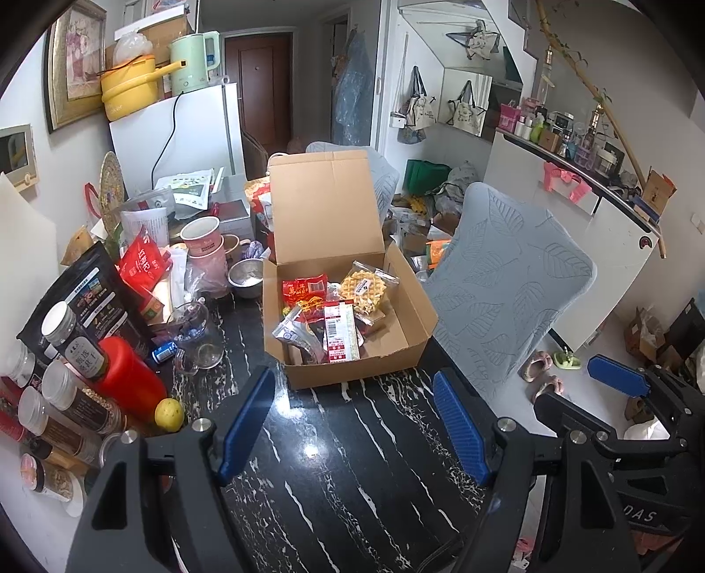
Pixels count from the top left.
What's the camera's distance to the black marbled bench at pixel (335, 485)? (Unit: inches) No need to be exact. Number only.
13
How far away does the spot at pixel (263, 434) sit from the point where this was shot? (Unit: inches) No need to be exact. Number only.
15
Would you say the red packet at pixel (304, 290) or the silver pouch at pixel (293, 331) is farther from the camera?
red packet
For my depth test, please say which of the barcoded packet at pixel (339, 331) and the open cardboard box at pixel (327, 213) is the farther object.
open cardboard box
Find the distance between the spot at pixel (229, 83) and the camera. (Unit: inches) No need to be exact. Number only.
26
